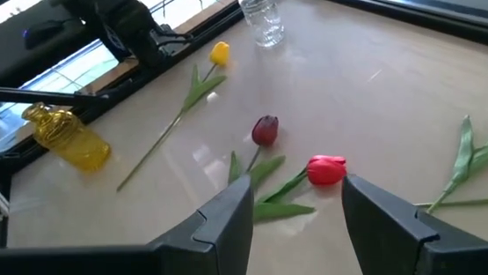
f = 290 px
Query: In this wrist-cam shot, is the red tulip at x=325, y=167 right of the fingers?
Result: Yes.
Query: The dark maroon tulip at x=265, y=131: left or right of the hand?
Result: Left.
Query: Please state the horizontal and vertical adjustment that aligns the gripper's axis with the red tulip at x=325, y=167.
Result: Right by 0.044 m; down by 0.088 m.
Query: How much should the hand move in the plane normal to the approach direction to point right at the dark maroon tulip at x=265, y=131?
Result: Left by 0.027 m; down by 0.072 m.
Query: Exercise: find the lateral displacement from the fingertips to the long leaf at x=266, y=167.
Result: Left by 0.024 m.
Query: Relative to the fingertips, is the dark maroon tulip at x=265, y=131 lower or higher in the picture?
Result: Higher.
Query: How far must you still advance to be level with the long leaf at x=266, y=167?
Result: 0.243 m.
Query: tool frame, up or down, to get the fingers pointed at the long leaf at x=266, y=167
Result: Down.
